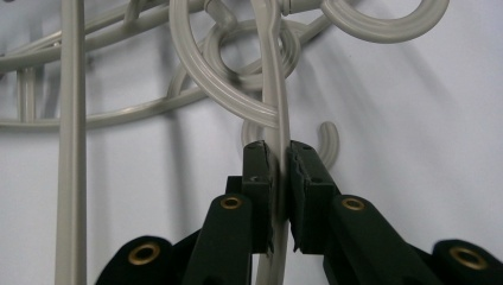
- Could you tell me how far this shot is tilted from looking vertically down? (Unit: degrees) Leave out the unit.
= 21
